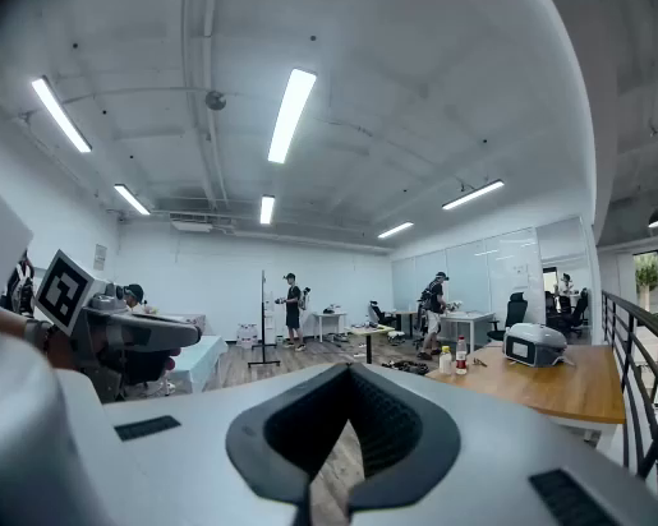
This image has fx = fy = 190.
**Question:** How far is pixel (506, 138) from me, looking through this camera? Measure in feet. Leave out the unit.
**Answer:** 7

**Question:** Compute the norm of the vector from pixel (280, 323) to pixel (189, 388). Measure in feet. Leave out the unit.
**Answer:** 14

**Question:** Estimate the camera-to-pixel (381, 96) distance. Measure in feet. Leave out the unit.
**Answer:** 7

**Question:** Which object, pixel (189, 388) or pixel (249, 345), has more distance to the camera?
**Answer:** pixel (249, 345)

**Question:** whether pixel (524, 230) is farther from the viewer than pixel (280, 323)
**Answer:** no

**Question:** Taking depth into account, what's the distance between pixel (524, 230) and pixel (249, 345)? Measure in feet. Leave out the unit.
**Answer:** 22

